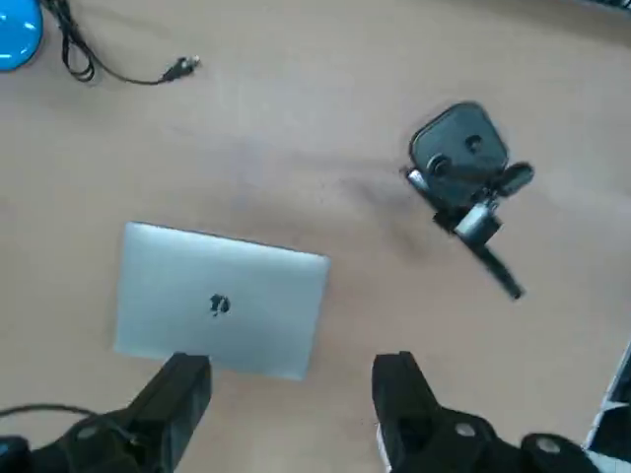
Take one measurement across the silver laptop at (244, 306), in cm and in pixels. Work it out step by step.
Real span: about 30.6 cm
Endpoints: (119, 286), (316, 319)
Apparent span = sqrt((316 - 119)^2 + (319 - 286)^2) = 200 px
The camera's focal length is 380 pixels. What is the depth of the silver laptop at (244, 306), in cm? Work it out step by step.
Distance from the camera = focal length * real span / apparent span = 380 * 30.6 / 200 = 58.1 cm
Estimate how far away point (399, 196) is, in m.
0.578
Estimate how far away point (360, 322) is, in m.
0.618
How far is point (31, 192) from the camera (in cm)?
54.6
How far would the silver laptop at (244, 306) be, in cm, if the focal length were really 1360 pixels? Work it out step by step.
Distance from the camera = focal length * real span / apparent span = 1360 * 30.6 / 200 = 208.1 cm
